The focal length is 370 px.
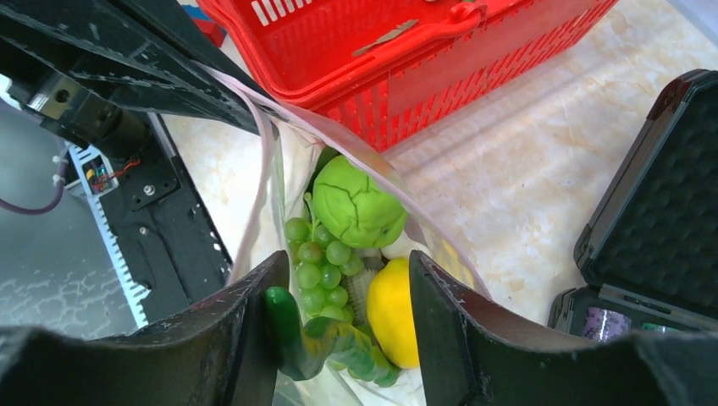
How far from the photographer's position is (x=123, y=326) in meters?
0.434

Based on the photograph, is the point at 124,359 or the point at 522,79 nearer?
the point at 124,359

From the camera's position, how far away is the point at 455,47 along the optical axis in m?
0.296

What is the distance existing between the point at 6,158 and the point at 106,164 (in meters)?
0.151

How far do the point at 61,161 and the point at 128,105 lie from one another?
457 mm

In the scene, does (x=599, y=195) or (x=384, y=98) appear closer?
(x=384, y=98)

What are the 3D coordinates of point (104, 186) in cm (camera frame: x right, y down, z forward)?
(-34.2, -2.6, 48.6)

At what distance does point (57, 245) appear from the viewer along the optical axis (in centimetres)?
46.8

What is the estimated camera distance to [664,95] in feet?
1.047

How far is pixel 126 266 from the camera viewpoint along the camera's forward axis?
45.5 cm

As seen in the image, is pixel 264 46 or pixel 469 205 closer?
pixel 469 205

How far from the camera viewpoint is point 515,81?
496 mm

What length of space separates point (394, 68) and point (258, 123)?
0.141m

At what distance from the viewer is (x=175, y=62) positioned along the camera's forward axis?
0.122 m

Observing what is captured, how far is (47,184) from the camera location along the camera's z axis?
49.5 centimetres

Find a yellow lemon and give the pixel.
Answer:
[394, 313]

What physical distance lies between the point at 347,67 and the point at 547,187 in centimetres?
33.4

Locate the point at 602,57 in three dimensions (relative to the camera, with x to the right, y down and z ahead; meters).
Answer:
(0.336, -0.205, 0.499)
